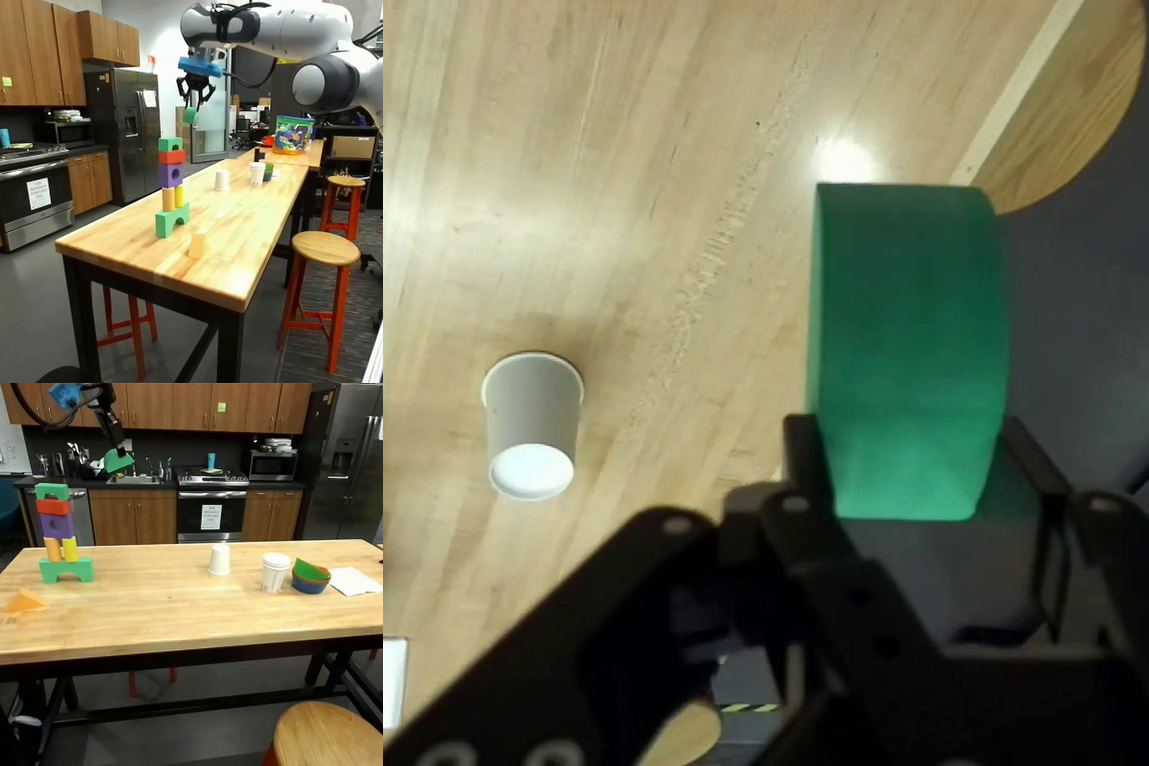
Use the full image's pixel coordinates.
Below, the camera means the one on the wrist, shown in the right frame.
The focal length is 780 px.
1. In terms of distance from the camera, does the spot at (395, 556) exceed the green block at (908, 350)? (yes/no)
yes
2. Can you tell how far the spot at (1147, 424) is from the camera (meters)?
2.718 meters
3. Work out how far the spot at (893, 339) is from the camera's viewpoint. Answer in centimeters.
15.7 centimeters
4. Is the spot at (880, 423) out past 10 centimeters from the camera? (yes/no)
yes
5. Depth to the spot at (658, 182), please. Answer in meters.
0.551 meters
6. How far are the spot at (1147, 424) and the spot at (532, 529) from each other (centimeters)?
250.6 centimeters
